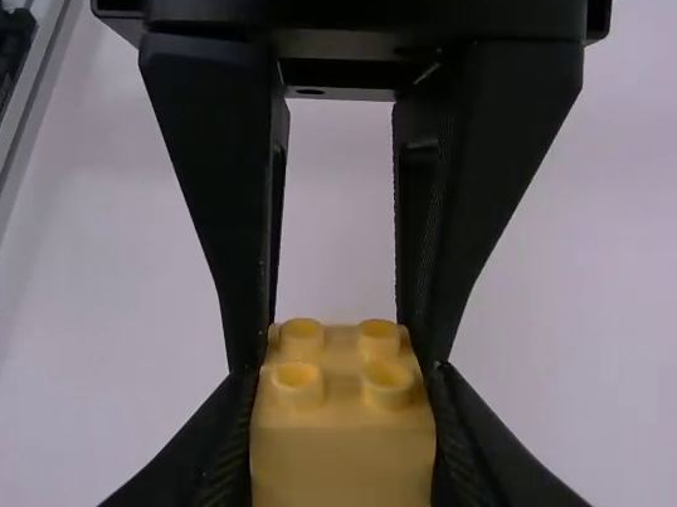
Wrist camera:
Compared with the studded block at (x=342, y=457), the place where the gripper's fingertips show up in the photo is higher.
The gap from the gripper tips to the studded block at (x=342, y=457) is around 15 mm.
